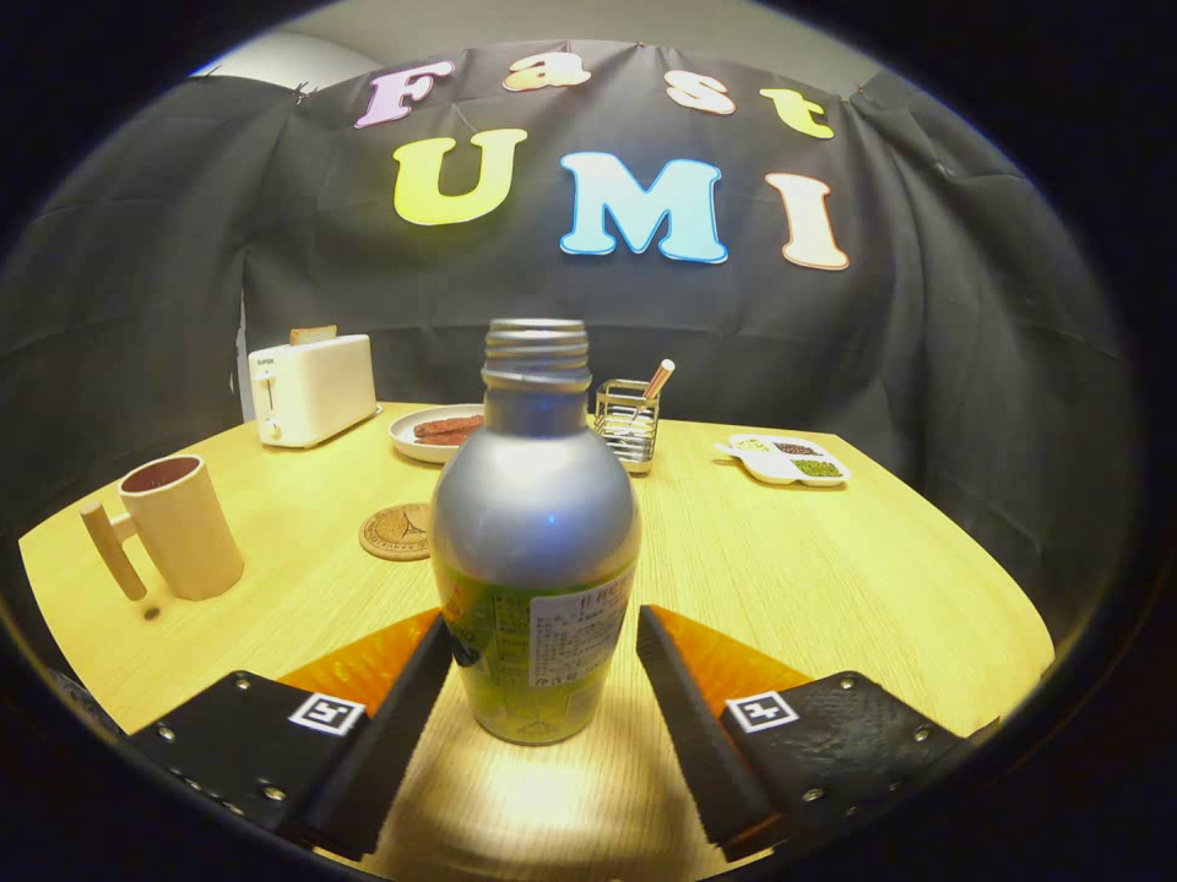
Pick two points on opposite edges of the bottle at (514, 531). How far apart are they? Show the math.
Actual size ≈ 5.6 cm
Edge pixels: (429, 531), (640, 531)
Size in pixels = 640 - 429 = 211 px
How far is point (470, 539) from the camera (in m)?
0.094
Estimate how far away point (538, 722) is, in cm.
12.5
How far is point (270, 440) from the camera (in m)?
0.518
